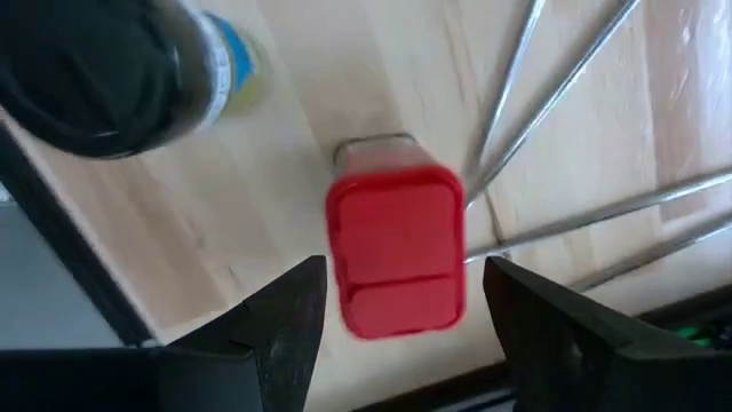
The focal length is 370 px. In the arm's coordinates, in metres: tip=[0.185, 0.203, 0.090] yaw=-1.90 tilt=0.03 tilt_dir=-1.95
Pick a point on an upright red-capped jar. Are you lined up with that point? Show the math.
Upright red-capped jar: at (395, 252)
Going straight down, the gripper lands at: (402, 243)
Offset right in the picture ≈ -0.002 m
Offset up in the picture ≈ -0.004 m
Picture right, in the arm's axes = (cos(yaw), sin(yaw)) = (cos(-1.90), sin(-1.90)) = (-0.323, -0.946)
Picture up, in the arm's axes = (-sin(yaw), cos(yaw)) = (0.946, -0.323)
Move = offset right · picture right + offset up · picture up = -0.002 · (-0.323, -0.946) + (-0.004) · (0.946, -0.323) = (-0.003, 0.003) m
Target = tip + move = (0.185, 0.203) + (-0.003, 0.003) = (0.182, 0.206) m
Length of the move = √((-0.003)² + 0.003²) = 0.004 m
Lined up (within 0.02 m)? 0.004 < 0.02, so yes
